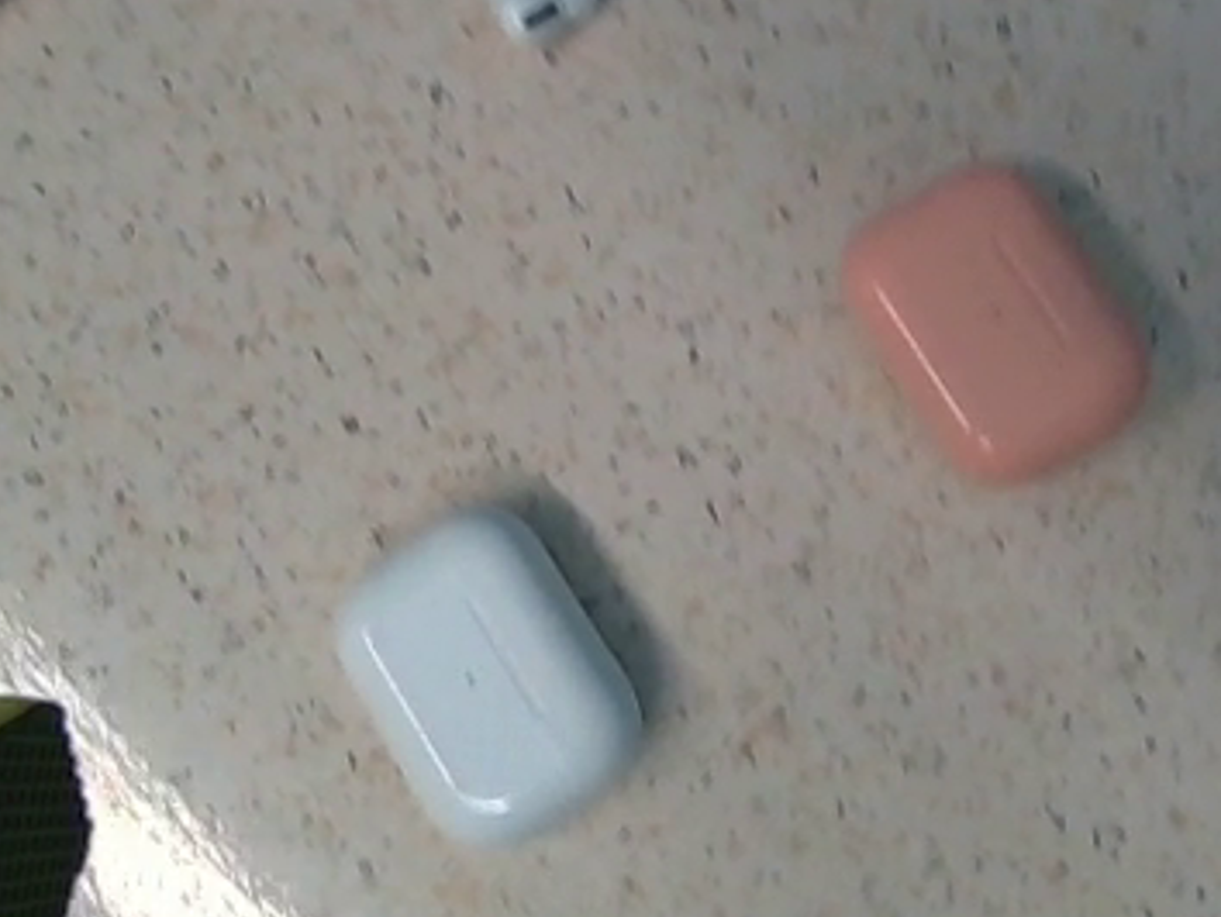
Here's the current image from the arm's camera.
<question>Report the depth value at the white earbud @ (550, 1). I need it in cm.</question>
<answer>28.9 cm</answer>
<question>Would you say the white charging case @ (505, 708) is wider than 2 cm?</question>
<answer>yes</answer>
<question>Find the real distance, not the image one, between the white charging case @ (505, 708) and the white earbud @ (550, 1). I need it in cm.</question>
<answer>14.4 cm</answer>
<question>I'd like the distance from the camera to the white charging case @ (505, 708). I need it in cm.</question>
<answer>24.7 cm</answer>
